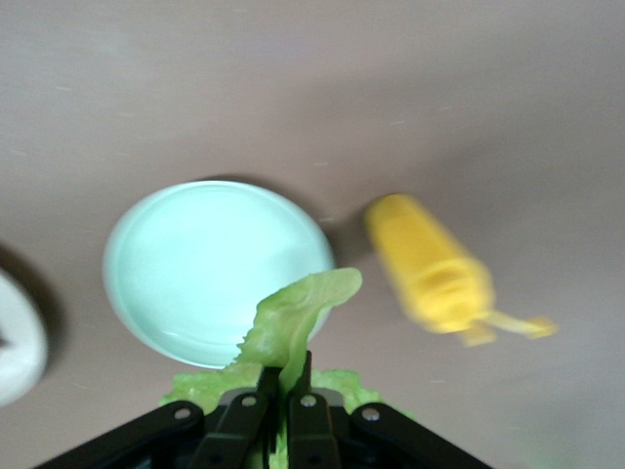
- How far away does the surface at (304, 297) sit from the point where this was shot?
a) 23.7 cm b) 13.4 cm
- b
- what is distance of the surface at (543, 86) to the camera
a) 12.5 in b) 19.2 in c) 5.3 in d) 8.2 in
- a
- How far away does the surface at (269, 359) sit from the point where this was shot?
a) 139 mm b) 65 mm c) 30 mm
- a
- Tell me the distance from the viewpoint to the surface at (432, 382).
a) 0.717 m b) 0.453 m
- b
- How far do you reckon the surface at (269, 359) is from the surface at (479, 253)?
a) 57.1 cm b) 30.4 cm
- b
